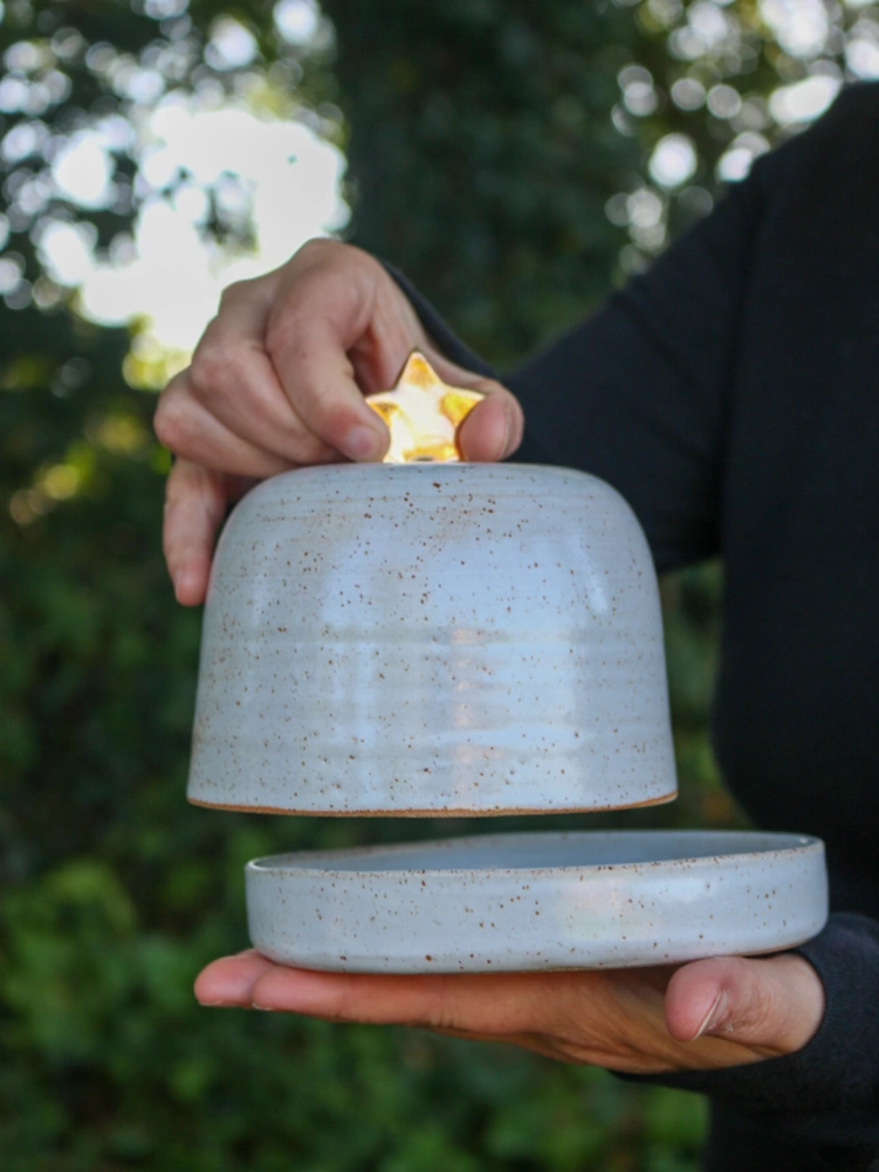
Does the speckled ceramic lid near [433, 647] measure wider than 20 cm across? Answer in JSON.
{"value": false}

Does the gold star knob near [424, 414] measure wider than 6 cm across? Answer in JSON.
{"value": false}

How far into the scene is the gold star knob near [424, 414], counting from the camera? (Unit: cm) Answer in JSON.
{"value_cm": 59.4}

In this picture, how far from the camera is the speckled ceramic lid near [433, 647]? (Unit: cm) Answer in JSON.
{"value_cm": 52.4}

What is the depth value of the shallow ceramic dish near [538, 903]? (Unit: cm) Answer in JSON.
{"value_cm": 51.2}

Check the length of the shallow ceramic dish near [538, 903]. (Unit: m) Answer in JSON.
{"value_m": 0.147}

